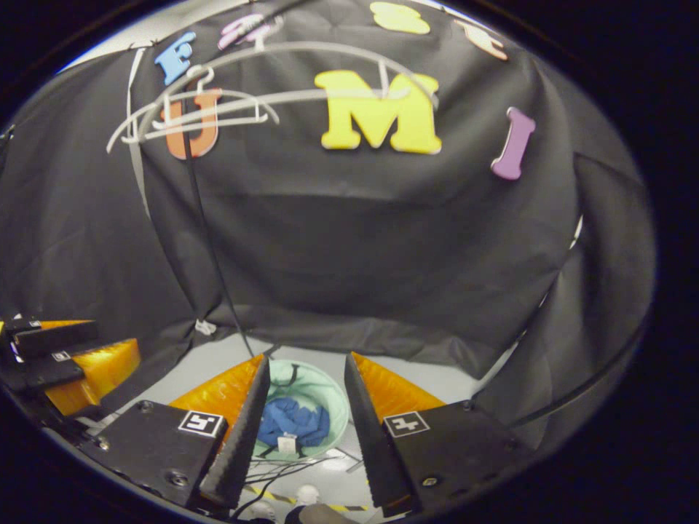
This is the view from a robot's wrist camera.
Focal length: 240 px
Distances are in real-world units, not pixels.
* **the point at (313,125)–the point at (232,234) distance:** 54 cm.
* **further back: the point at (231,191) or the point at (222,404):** The point at (231,191).
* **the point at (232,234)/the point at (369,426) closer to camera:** The point at (369,426).
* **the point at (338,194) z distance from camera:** 68 cm.
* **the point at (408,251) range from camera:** 78 cm.
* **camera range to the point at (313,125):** 56 cm.
